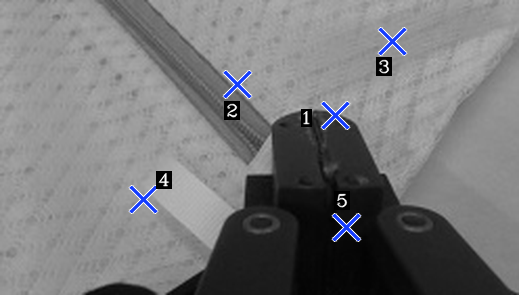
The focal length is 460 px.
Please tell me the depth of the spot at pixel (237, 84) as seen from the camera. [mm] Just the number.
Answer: 116
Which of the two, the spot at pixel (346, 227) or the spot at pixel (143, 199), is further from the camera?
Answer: spot at pixel (143, 199)
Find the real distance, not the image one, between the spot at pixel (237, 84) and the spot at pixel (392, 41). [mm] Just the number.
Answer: 40
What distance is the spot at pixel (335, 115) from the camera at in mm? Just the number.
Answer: 94
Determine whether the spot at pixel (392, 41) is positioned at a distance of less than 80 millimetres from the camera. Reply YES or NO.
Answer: NO
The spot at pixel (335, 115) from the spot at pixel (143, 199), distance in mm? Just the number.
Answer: 48
